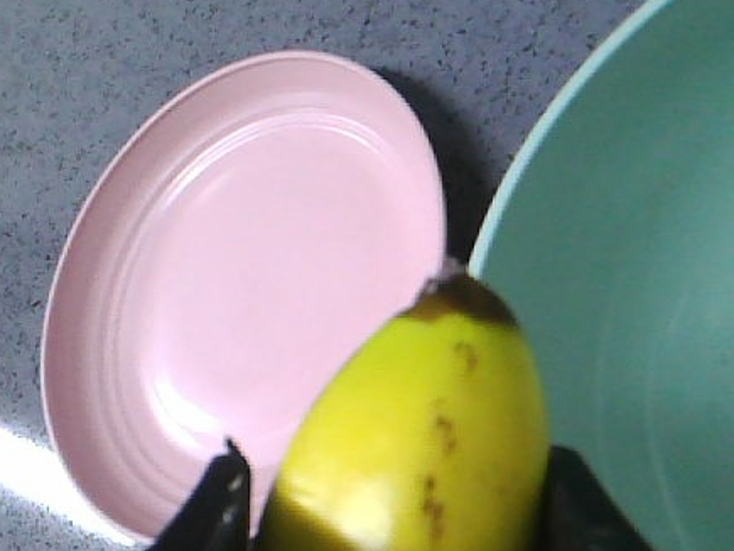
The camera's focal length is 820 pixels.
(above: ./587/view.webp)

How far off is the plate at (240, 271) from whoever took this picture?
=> 35.0 cm
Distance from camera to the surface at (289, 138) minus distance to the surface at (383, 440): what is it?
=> 26.3 cm
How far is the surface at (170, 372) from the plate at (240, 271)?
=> 5.3 cm
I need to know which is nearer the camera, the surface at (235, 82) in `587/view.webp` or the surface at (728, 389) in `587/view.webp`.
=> The surface at (728, 389) in `587/view.webp`
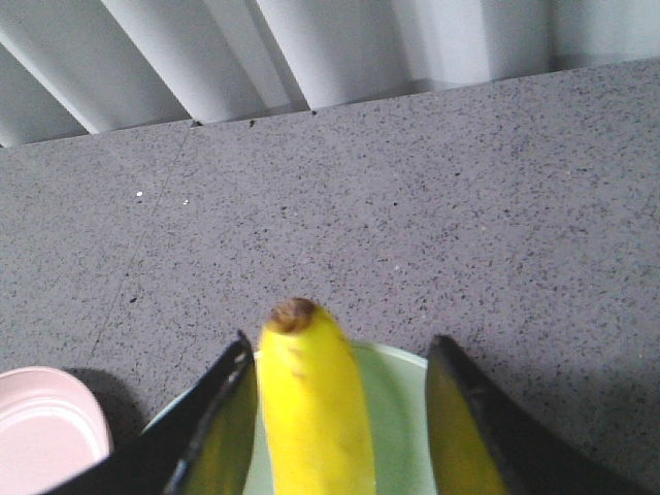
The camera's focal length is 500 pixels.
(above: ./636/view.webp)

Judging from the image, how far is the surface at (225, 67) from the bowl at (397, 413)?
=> 38.1 cm
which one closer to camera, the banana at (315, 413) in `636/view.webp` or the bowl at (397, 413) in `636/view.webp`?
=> The banana
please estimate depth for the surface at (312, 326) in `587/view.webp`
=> 31.7 cm
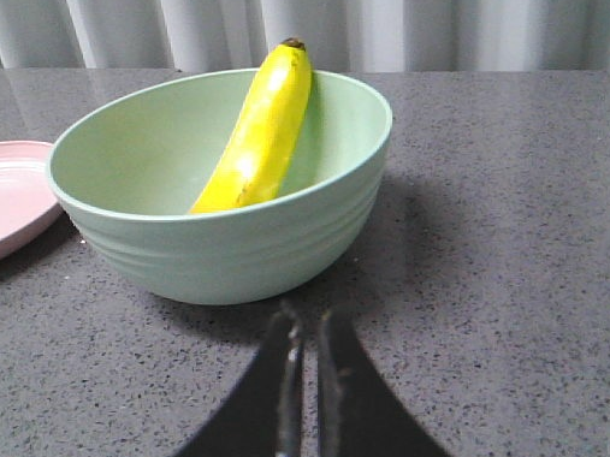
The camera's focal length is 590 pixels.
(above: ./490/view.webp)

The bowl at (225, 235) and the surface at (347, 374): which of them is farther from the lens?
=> The bowl at (225, 235)
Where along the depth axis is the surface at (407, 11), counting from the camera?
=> 62.9 cm
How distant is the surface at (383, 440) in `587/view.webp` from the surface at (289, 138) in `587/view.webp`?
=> 27.7 cm
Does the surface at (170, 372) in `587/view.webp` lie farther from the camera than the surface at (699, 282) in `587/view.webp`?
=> Yes
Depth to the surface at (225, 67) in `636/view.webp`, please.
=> 48.0 cm
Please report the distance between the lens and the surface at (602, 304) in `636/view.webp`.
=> 27.6 cm
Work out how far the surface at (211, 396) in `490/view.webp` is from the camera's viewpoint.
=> 29.9 cm
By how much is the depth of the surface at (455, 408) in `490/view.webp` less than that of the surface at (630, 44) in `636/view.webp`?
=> 10.2 cm
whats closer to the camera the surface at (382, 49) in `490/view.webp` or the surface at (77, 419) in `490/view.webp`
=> The surface at (77, 419) in `490/view.webp`
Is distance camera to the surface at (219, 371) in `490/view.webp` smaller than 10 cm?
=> No
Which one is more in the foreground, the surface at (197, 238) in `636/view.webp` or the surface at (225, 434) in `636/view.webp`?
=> The surface at (225, 434) in `636/view.webp`
